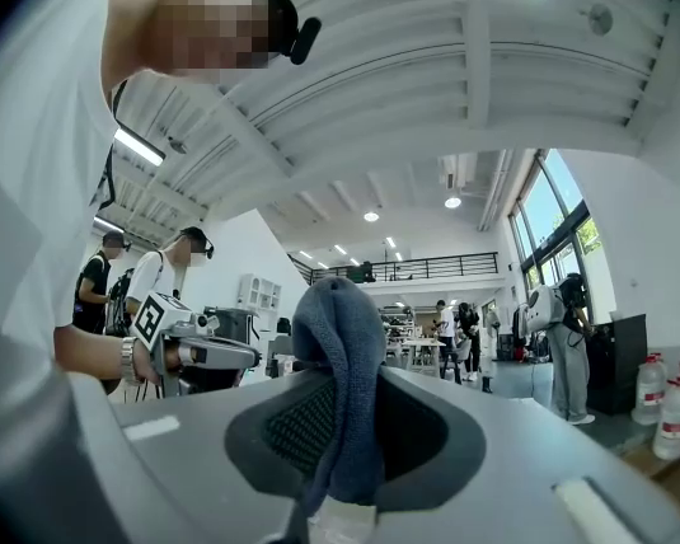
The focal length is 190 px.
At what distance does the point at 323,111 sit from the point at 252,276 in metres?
3.420

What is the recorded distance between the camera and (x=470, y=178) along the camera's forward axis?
460.0 cm

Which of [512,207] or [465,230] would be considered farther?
[465,230]

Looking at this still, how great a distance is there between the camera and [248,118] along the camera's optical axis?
1.425 meters

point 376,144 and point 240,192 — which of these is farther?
point 240,192

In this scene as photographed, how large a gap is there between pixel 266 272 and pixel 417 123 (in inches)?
164.68

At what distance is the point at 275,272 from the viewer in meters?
4.790

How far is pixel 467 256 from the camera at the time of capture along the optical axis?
6108mm

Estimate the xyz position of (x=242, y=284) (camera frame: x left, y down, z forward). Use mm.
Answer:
(2051, 244, 3838)

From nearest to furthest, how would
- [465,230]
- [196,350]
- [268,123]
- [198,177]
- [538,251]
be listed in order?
1. [196,350]
2. [268,123]
3. [198,177]
4. [538,251]
5. [465,230]

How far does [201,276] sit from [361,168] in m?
2.981

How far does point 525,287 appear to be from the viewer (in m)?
4.039

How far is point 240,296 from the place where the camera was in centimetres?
379.7

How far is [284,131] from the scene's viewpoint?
1.581m

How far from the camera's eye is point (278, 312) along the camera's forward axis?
480.4cm

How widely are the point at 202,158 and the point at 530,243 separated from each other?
270.30 inches

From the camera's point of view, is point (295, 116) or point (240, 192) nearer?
point (295, 116)

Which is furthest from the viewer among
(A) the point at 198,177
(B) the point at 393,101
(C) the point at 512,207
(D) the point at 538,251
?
(C) the point at 512,207

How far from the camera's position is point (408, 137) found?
140.6 centimetres

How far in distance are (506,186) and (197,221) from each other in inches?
288.92

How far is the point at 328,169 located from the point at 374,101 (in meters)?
0.757

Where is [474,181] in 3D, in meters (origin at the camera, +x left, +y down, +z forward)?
(-4.037, -2.835, 4.688)

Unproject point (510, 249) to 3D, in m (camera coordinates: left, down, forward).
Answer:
(-5.213, -0.726, 4.557)
